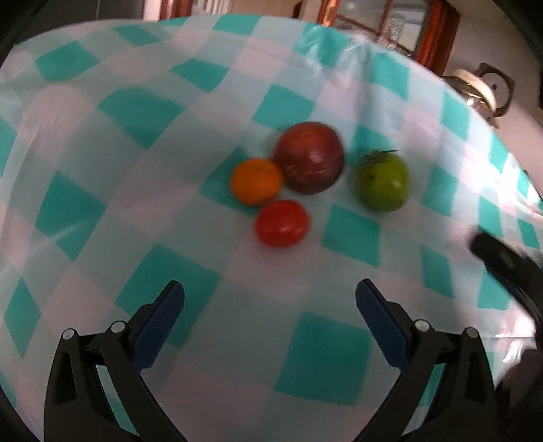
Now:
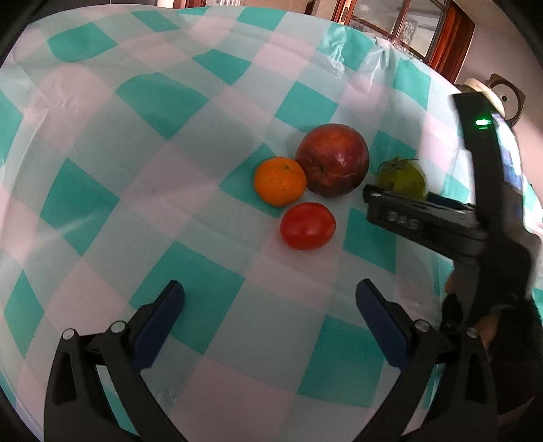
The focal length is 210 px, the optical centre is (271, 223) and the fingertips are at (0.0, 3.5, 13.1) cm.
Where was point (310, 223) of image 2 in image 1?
[285, 220]
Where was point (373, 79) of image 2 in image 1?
[349, 74]
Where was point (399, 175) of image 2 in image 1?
[378, 167]
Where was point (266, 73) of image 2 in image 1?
[244, 78]
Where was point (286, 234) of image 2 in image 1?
[262, 232]
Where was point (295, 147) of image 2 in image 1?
[272, 147]
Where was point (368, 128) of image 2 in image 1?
[346, 123]
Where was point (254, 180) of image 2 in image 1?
[231, 182]
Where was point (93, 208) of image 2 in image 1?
[82, 216]
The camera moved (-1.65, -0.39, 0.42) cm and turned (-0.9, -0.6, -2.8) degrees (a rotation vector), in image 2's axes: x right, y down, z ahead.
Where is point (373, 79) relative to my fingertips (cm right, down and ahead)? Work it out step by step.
In image 1: (349, 74)
Lens distortion: too large to triangulate
Depth by eye ≈ 18.2 cm
Right of the camera ≈ 12.1 cm
Down from the camera ≈ -17.1 cm
From the fingertips = (right, down, depth) - fingertips = (12.1, -17.1, 18.2) - (0.0, 3.5, 13.1) = (12.1, -20.6, 5.1) cm
Between the fingers? no
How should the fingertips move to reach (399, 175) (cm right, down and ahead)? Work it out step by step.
In image 1: (378, 167)
Lens distortion: too large to triangulate
Depth by eye ≈ 17.6 cm
Right of the camera ≈ 12.7 cm
Down from the camera ≈ -4.8 cm
From the fingertips = (right, down, depth) - fingertips = (12.7, -4.8, 17.6) - (0.0, 3.5, 13.1) = (12.7, -8.3, 4.5) cm
Between the fingers? no
